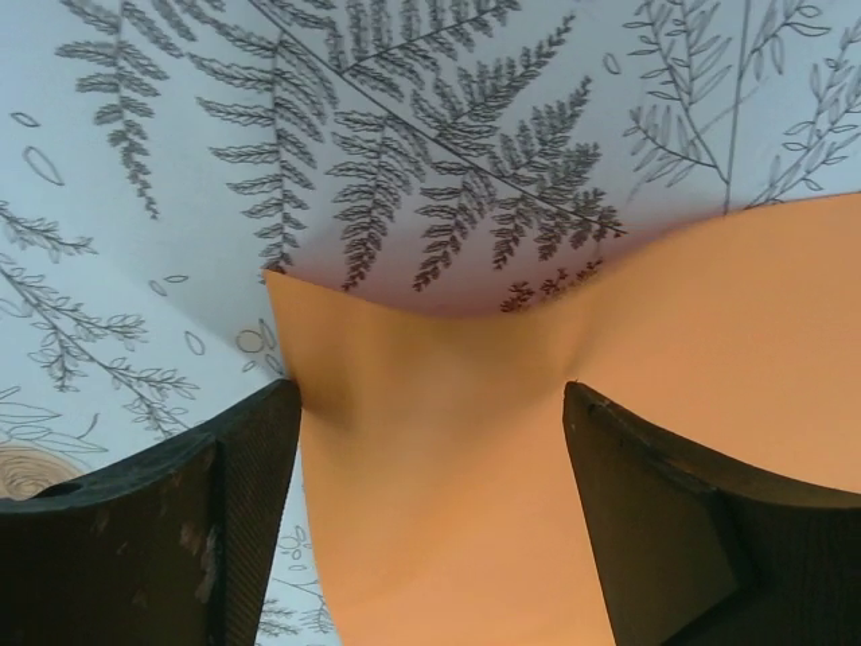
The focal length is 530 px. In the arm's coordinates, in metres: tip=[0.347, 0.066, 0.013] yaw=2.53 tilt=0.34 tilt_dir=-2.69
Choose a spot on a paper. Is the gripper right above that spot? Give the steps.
Paper: pixel (674, 337)
Spot straight below the gripper: (427, 379)
Error right in the image ≈ 0.075 m
Error up in the image ≈ 0.006 m
Image right, in the arm's axes = (cos(yaw), sin(yaw)) = (cos(2.53), sin(2.53)) = (-0.819, 0.574)
Image up, in the arm's axes = (-sin(yaw), cos(yaw)) = (-0.574, -0.819)
Move = error right · image right + error up · image up = 0.075 · (-0.819, 0.574) + 0.006 · (-0.574, -0.819) = (-0.065, 0.038) m
Target = tip + move = (0.347, 0.066) + (-0.065, 0.038) = (0.282, 0.104) m
Distance to move = √((-0.065)² + 0.038²) = 0.075 m
Lined up (within 0.02 m)? 0.075 ≥ 0.02, so no
